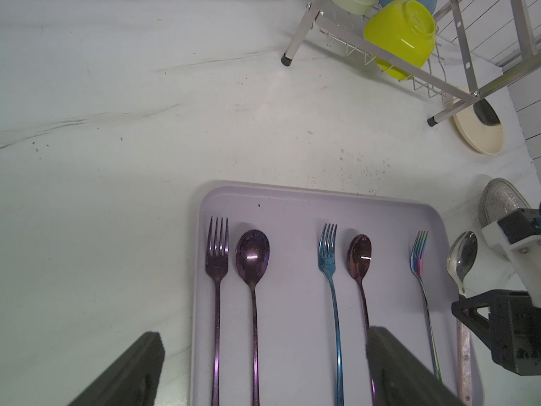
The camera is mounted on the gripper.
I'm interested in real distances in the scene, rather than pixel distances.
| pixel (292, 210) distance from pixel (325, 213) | 49 mm |
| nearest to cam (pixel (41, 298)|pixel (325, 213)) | Pixel (41, 298) |
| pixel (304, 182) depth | 328 mm |
